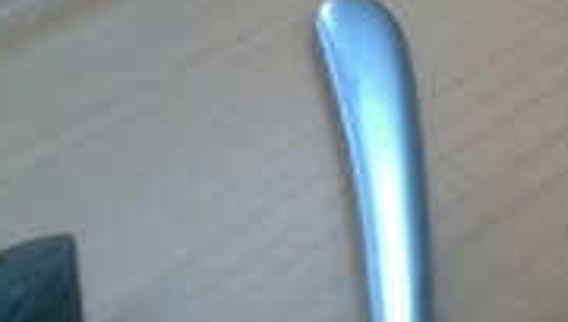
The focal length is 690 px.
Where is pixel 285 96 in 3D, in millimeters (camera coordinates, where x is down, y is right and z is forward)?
(-13, 0, 140)

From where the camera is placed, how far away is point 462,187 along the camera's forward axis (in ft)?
0.443

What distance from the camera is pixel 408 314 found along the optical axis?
0.392ft

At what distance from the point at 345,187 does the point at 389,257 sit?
0.65 inches

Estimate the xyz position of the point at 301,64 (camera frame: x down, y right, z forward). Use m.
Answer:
(-0.019, 0.004, 0.143)

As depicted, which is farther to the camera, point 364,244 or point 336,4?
point 336,4

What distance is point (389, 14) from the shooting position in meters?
0.150

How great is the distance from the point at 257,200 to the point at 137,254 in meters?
0.024

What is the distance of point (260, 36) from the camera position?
0.145 meters

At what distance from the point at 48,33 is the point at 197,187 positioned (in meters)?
0.044

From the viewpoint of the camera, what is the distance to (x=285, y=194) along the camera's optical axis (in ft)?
0.426

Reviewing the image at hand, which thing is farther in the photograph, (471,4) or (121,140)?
(471,4)

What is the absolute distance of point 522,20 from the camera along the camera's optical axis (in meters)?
0.156

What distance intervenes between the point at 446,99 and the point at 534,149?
0.069ft

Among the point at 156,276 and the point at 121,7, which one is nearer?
the point at 156,276

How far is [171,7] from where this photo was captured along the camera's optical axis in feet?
0.477

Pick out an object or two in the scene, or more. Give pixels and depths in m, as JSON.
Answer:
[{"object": "handle", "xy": [383, 238], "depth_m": 0.126}]

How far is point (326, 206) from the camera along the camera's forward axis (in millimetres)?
130
